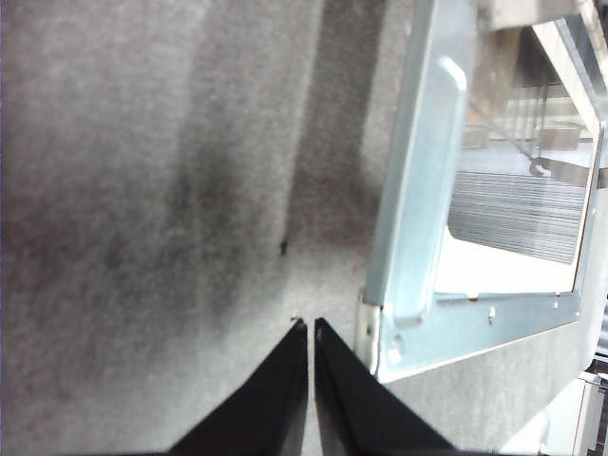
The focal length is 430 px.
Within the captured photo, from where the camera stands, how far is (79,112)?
0.301 feet

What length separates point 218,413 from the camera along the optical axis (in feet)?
0.25

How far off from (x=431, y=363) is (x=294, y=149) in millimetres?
79

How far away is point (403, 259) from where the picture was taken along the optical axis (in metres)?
0.12

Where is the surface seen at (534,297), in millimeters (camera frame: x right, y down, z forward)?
(119, 37, 232)

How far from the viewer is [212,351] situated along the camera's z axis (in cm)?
12.7

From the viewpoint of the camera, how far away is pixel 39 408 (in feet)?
0.31

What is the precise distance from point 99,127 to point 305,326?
0.07 meters

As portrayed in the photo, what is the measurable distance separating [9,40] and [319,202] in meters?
0.10

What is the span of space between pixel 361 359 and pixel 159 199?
66 millimetres

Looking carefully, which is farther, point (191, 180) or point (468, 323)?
point (468, 323)

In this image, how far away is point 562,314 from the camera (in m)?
0.28

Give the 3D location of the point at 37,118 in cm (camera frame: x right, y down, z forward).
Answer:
(-5.4, -2.2, 8.6)

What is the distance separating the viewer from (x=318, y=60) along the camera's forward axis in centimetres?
14.2

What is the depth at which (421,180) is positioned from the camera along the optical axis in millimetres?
118

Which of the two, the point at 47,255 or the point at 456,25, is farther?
the point at 456,25

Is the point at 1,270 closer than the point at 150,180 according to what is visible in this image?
Yes

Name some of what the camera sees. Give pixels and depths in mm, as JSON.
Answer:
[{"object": "open door", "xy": [418, 218], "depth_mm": 120}, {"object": "grey table", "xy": [143, 190], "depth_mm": 105}]
